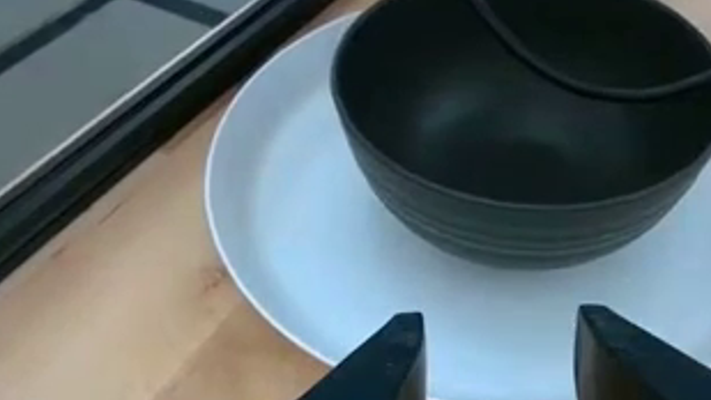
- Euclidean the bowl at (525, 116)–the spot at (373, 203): 8 cm
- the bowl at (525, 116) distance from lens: 34 cm
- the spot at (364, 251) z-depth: 31 cm
